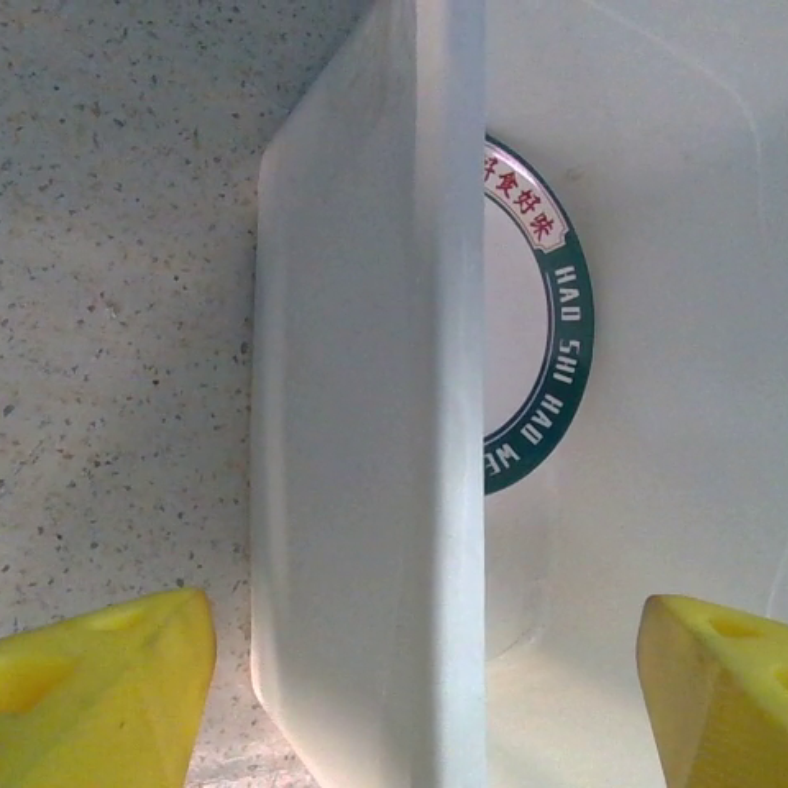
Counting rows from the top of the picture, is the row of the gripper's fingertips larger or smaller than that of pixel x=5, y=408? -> larger
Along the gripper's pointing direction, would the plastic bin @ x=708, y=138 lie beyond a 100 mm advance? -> yes
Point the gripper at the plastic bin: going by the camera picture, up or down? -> up
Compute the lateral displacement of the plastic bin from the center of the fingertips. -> right by 134 mm
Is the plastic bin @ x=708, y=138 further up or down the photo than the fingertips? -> up
